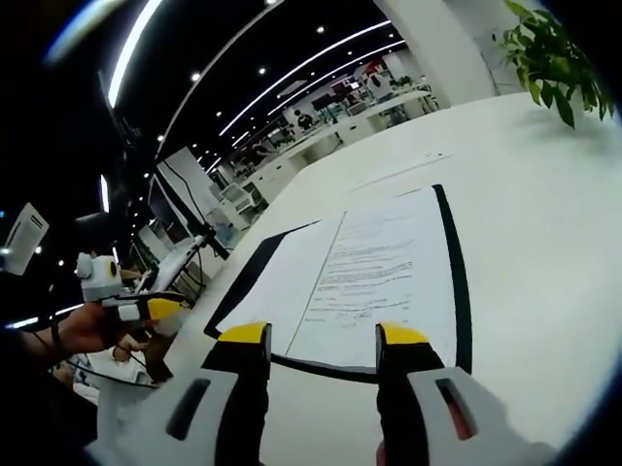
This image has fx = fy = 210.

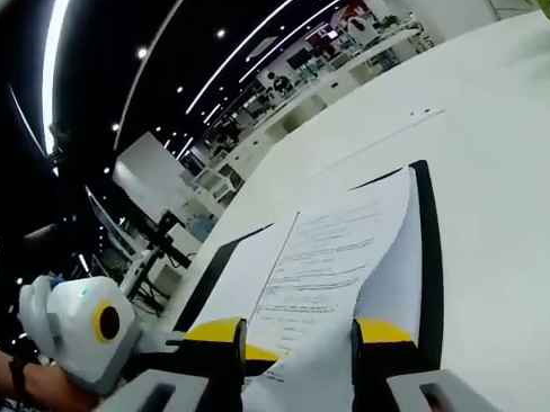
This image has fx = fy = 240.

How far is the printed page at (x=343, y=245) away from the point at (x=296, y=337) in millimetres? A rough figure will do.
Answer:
~102 mm
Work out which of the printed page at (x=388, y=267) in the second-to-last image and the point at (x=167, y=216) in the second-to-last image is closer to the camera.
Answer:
the printed page at (x=388, y=267) in the second-to-last image
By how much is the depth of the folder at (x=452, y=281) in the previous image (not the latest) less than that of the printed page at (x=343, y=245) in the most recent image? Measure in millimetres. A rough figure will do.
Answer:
57 mm
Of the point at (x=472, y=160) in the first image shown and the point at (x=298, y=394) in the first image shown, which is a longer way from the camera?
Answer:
the point at (x=472, y=160) in the first image shown
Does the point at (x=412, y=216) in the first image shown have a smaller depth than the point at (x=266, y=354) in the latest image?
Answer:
no
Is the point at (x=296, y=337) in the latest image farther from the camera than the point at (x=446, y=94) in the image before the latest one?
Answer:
no
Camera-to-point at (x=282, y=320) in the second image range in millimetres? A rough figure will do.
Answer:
~212 mm
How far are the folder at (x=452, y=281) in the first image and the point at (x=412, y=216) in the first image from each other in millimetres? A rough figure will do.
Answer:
~139 mm
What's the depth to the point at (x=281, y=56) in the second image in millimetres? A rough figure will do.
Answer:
~5258 mm
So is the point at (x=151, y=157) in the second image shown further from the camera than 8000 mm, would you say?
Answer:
no
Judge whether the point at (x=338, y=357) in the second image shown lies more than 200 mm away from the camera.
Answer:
no
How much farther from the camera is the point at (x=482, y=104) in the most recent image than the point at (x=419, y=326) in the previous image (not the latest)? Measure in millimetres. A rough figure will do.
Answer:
52 mm
